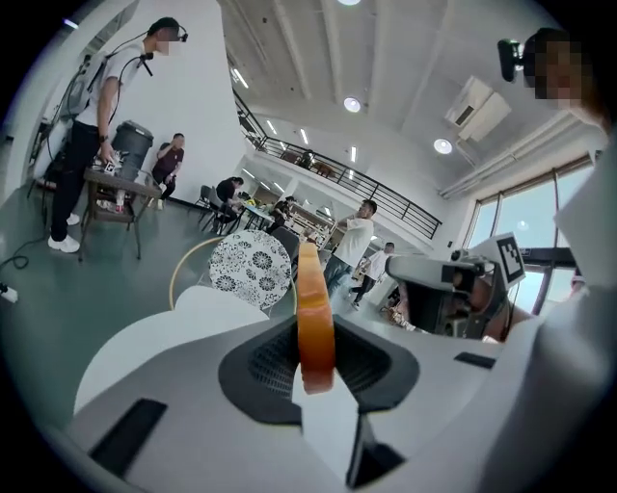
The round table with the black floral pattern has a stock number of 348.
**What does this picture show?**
A fisheye view from a gripper holding an orange-brown item in a large indoor space, with several people, tables and chairs around and a railed balcony above.

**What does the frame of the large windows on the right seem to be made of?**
Metal

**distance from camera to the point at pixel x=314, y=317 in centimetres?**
9 cm

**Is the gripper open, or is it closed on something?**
Closed on an orange-brown item

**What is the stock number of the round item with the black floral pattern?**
Its stock number is 348.

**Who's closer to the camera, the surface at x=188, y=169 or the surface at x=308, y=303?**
the surface at x=308, y=303

